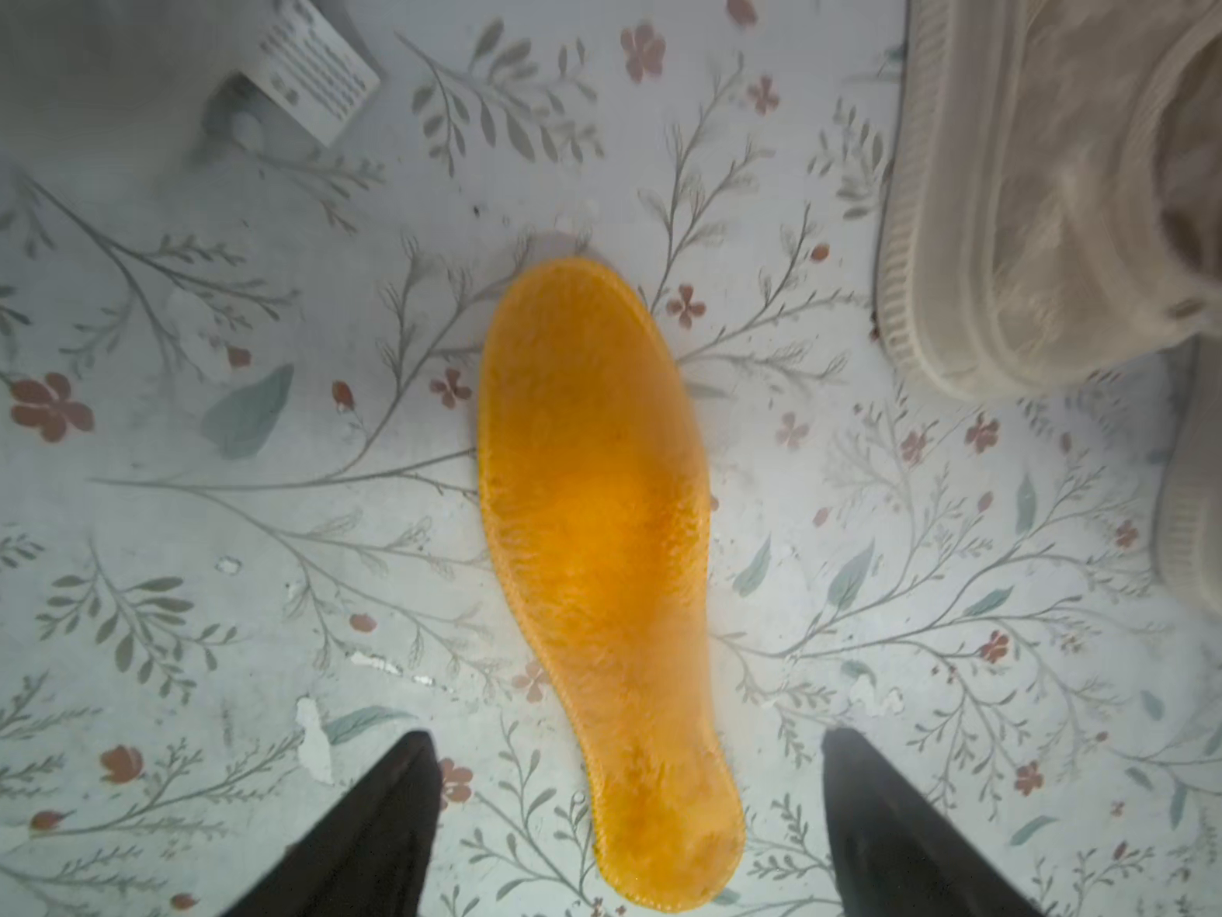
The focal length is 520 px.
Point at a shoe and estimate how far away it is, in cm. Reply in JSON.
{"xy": [1095, 127], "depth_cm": 14.2}
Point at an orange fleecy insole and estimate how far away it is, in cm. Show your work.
Position in the image: (594, 477)
Edge pixels: (507, 597), (706, 576)
Span in the image = √((706 - 507)² + (597 - 576)²) = 200 px
True span ≈ 6.9 cm
Distance = focal length · true span / span in the image = 520 · 6.9 / 200 = 17.9 cm
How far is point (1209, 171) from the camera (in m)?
0.14
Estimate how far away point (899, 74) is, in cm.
19.3
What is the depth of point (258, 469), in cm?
15.9
